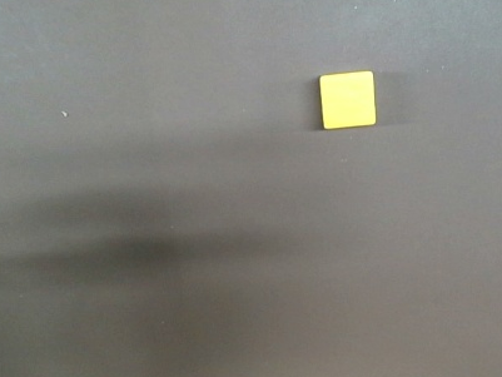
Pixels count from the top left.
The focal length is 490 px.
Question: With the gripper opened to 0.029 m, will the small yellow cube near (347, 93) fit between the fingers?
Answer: no

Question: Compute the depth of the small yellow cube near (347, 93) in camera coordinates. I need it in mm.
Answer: 468 mm

